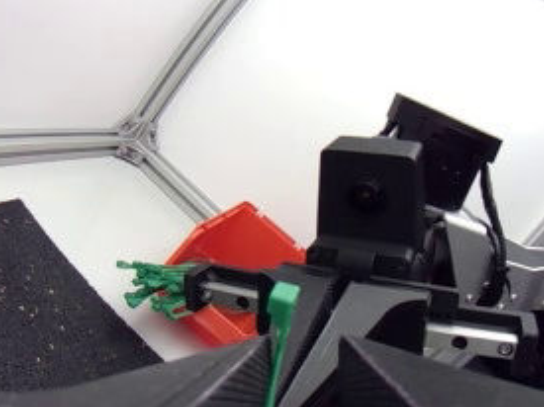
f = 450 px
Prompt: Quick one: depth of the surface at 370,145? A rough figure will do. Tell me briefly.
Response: The surface at 370,145 sits 0.19 m from the camera.

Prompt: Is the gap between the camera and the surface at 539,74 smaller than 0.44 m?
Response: Nope.

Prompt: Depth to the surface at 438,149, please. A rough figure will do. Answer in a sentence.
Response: The estimated depth of the surface at 438,149 from the camera is 0.23 m.

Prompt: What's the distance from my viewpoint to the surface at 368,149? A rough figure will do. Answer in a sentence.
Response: In camera coordinates, the surface at 368,149 has a depth of 0.19 m.

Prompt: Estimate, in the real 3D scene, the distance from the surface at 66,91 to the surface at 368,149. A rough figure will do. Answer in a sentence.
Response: Taking depth into account, the surface at 66,91 and the surface at 368,149 are 0.61 m apart.

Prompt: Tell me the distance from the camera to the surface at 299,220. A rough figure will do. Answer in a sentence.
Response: In camera coordinates, the surface at 299,220 has a depth of 0.81 m.

